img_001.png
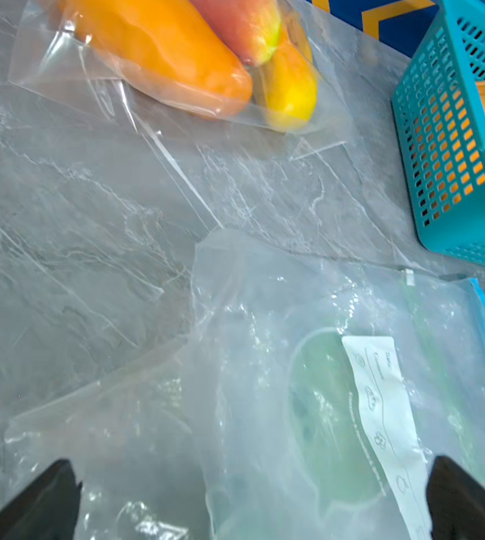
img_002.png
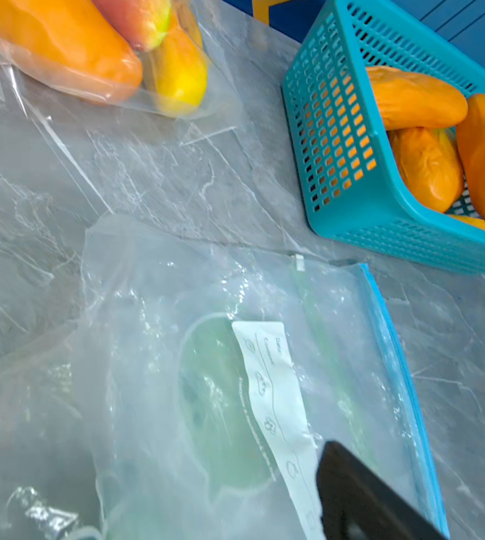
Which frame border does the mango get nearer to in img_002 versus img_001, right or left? left
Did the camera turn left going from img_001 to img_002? no
